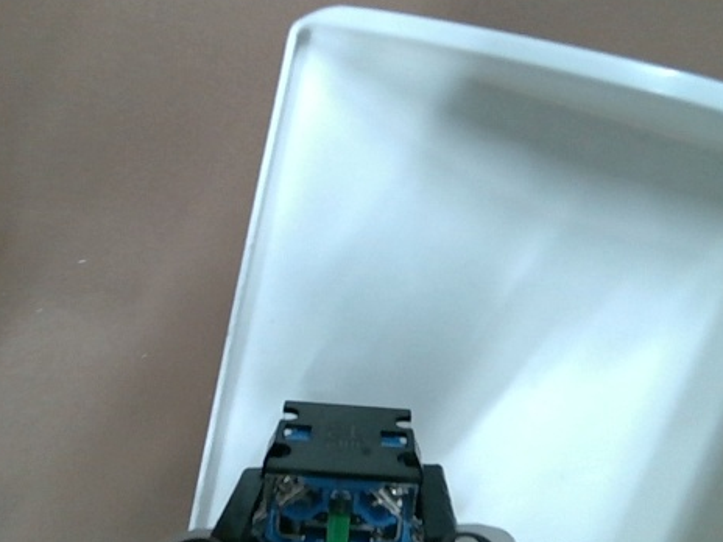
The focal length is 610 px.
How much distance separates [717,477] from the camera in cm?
19.8

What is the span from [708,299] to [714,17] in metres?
0.187

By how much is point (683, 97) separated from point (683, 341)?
0.360 feet

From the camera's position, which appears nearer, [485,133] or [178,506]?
[485,133]

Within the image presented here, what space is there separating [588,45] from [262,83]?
0.541 ft

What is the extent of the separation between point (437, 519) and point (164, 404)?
9.39 inches

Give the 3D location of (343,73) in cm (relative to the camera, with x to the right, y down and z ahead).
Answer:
(-0.5, -5.8, 18.0)

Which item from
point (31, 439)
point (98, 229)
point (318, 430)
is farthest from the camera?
point (31, 439)

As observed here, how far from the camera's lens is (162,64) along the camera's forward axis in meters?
0.287

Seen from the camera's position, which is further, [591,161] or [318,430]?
[591,161]

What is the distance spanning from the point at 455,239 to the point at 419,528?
9.8 centimetres

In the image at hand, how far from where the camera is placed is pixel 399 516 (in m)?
0.129

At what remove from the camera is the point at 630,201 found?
7.58 inches

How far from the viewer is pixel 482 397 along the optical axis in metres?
0.214

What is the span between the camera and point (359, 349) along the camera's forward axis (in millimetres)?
210

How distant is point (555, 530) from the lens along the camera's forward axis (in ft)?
0.726

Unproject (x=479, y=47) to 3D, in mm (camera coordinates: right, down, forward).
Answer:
(27, -50, 135)

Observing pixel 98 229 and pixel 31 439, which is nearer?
pixel 98 229

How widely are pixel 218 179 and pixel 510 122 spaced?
16.7 cm

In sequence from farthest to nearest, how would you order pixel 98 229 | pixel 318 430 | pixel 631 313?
pixel 98 229, pixel 631 313, pixel 318 430

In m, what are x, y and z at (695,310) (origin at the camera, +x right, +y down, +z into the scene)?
(0.115, 0.014, 0.202)

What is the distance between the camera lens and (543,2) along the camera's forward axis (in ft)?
0.969

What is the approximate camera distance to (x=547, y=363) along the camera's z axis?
21.0 cm
